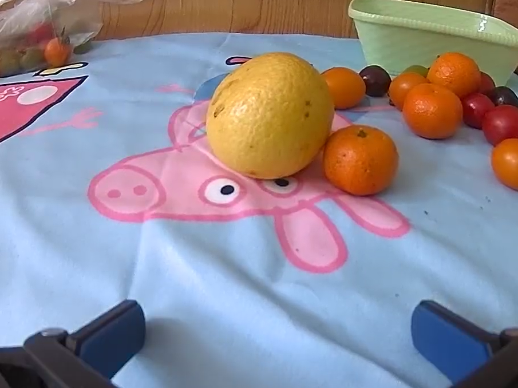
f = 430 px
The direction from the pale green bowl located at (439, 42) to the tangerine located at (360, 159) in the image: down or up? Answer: down
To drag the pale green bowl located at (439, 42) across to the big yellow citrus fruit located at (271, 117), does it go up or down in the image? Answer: down
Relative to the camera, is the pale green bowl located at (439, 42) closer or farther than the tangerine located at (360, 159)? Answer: farther
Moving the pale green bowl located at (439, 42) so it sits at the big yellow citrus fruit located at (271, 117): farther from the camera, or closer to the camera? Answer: closer
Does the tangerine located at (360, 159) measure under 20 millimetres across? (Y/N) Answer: N
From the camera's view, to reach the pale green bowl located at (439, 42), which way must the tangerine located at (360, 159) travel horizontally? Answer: right
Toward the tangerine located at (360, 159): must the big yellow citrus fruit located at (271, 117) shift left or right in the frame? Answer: right
